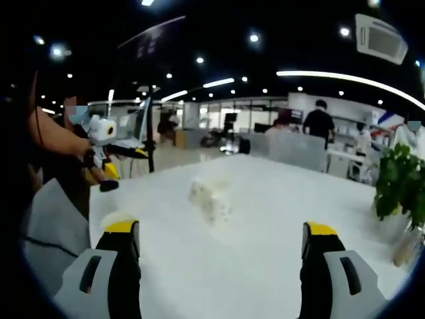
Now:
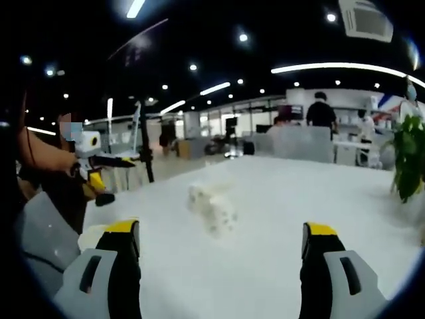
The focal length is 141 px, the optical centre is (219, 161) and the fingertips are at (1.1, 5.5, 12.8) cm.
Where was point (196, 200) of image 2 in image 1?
[197, 194]
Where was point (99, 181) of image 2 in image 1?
[113, 171]
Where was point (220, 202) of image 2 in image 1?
[220, 198]
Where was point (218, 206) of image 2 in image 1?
[218, 201]
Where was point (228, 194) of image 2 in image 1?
[227, 191]
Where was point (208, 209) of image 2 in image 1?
[210, 203]
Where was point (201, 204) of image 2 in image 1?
[201, 198]
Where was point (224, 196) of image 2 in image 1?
[224, 192]
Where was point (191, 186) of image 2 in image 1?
[194, 181]
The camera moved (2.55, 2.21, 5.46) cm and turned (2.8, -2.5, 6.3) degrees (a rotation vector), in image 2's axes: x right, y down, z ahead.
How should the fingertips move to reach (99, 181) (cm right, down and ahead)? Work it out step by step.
In image 1: (113, 171)
Lens distortion: too large to triangulate
Depth ≈ 20.6 cm
Right of the camera ≈ -24.5 cm
Down from the camera ≈ 4.0 cm
From the fingertips = (right, down, depth) − fingertips = (-24.5, 4.0, 20.6) − (1.1, 5.5, 12.8) = (-25.6, -1.5, 7.8) cm
Would the fingertips close on that exact spot? no
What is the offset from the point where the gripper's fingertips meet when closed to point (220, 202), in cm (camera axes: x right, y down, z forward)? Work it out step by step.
In image 1: (220, 198)
Lens distortion: small
Without the rotation = (220, 198) rotated by (-2.8, 2.5, -6.3) degrees = (231, 205)
Shift in x = 231 − 220 = 11 px
Pixels from centre = 231 − 219 = 12 px
Depth = (focal length × move right − pixels from centre × move ahead) / shift = (141 × 2.55 − 12 × 5.46) / 11 = (359.55 − 65.52) / 11 = 294.03 / 11 = 26.7 cm
Right of the camera ≈ 0.2 cm
Down from the camera ≈ 8.0 cm
From the fingertips = (right, down, depth) − fingertips = (0.2, 8.0, 26.7) − (1.1, 5.5, 12.8) = (-0.9, 2.5, 13.9) cm
Would the fingertips close on that exact spot? no
